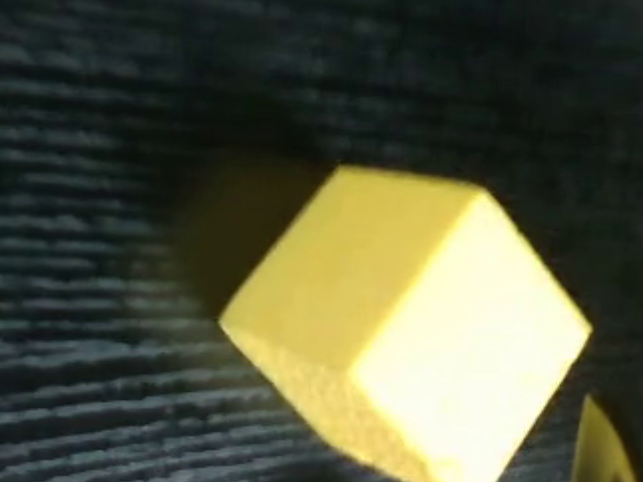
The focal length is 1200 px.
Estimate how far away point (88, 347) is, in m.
0.192
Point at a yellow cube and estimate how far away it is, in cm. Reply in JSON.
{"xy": [409, 323], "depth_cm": 17.6}
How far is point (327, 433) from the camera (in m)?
0.210
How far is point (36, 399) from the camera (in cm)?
18.8
